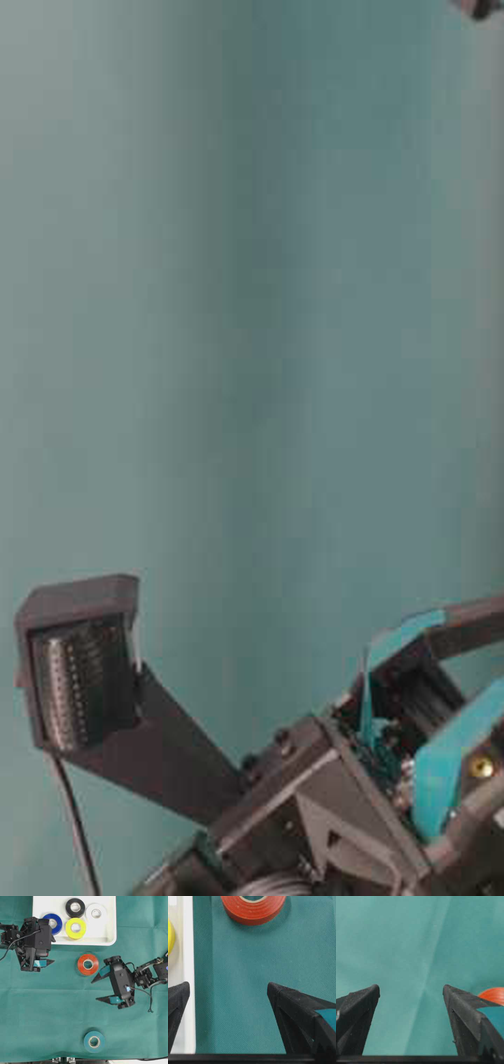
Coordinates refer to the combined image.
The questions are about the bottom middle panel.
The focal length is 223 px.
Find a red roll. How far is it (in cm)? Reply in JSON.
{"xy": [253, 908], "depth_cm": 24.0}
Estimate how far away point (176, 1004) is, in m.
0.141
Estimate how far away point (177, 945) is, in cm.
25.9
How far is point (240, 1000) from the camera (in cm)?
24.4
